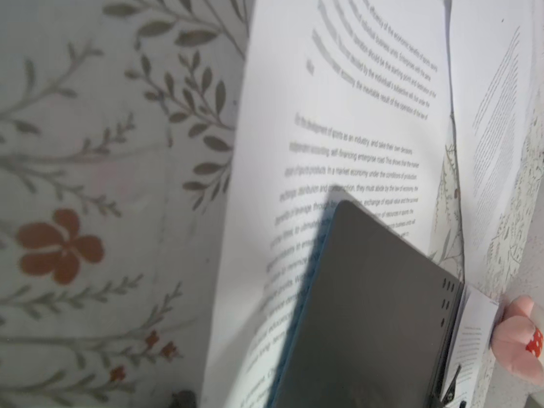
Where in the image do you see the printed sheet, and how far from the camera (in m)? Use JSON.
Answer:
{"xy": [344, 106], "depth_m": 0.123}

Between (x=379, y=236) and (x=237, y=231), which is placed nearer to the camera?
(x=237, y=231)

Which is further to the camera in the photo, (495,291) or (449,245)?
(495,291)

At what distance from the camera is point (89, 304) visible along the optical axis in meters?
0.069

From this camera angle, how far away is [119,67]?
0.067m

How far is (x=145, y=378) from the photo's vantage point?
3.17 inches

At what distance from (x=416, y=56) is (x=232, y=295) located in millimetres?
138

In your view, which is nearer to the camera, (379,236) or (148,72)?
(148,72)

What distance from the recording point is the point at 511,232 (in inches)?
20.03

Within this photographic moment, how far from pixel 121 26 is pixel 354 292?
0.128 meters

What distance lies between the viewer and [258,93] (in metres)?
0.093

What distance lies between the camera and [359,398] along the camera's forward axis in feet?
0.295

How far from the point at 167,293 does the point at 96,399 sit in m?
0.026

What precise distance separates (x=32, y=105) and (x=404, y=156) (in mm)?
156

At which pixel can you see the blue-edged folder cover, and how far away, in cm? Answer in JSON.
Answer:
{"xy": [369, 310], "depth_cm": 16.4}

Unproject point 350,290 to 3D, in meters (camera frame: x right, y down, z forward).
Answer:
(0.035, 0.037, 0.147)

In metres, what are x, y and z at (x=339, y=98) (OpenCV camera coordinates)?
(0.024, -0.036, 0.121)

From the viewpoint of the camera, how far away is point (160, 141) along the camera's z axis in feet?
0.245

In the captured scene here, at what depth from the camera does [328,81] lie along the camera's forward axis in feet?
0.376
